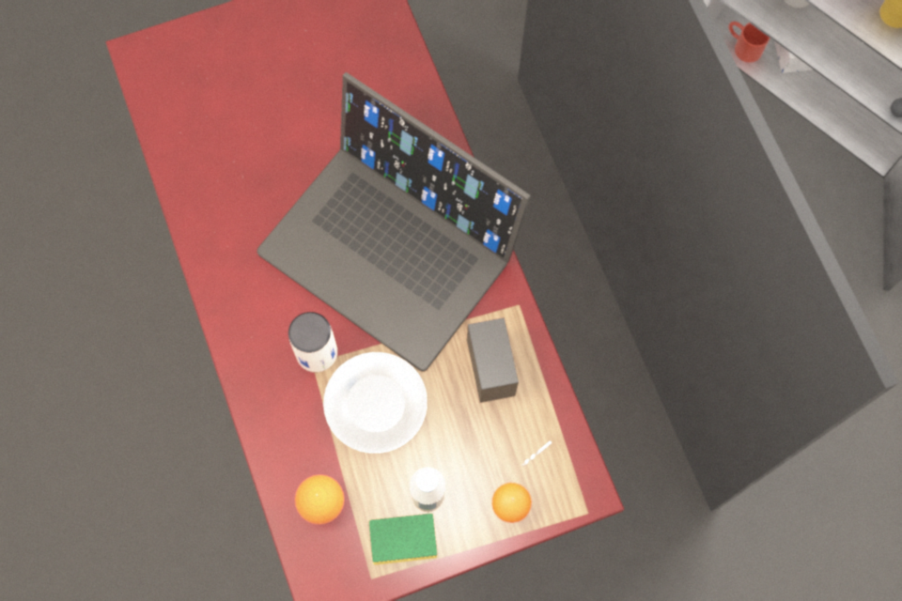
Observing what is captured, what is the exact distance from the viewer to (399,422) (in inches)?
76.82

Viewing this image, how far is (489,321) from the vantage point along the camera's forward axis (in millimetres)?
1915

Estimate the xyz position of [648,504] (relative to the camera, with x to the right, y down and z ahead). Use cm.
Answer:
(42.3, 43.7, 262.8)

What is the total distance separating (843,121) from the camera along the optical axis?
290.8 cm

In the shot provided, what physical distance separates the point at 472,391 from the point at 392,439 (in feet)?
0.497

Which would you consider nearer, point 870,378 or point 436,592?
point 870,378

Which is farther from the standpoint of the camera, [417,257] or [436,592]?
[436,592]

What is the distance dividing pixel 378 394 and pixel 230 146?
0.510m

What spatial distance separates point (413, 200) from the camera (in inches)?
81.24

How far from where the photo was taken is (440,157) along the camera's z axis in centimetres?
190.5

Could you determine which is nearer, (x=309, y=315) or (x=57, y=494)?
(x=309, y=315)

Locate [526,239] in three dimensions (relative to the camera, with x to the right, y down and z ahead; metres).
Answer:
(0.173, -0.139, 2.815)

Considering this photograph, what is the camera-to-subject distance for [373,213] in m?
2.055

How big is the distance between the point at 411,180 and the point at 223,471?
94.1 centimetres

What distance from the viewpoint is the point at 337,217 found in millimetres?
2052

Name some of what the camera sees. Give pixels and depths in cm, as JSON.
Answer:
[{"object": "sponge", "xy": [403, 538], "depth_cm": 186.1}, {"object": "laptop", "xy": [398, 229], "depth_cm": 204.7}]

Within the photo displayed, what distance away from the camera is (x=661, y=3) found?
1.881m

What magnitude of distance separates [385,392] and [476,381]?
5.84 inches
